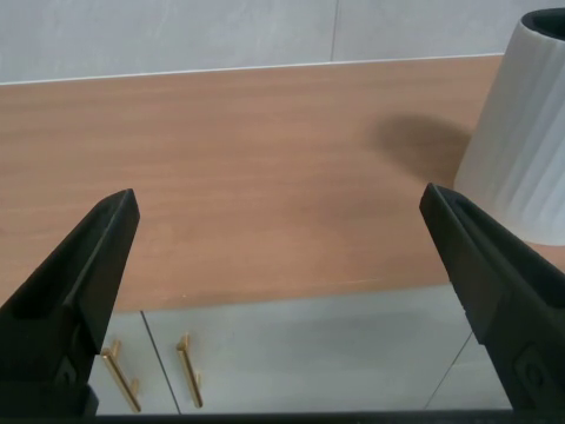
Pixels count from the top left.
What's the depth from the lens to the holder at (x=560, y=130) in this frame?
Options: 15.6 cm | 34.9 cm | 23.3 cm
34.9 cm
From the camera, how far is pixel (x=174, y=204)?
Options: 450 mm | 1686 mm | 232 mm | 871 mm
450 mm
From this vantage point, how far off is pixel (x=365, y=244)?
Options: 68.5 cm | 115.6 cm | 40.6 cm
40.6 cm
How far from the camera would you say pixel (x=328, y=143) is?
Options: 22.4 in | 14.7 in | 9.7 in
22.4 in
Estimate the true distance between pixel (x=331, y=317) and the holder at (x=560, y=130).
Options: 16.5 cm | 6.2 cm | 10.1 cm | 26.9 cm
26.9 cm
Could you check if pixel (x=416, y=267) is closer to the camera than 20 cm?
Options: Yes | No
No
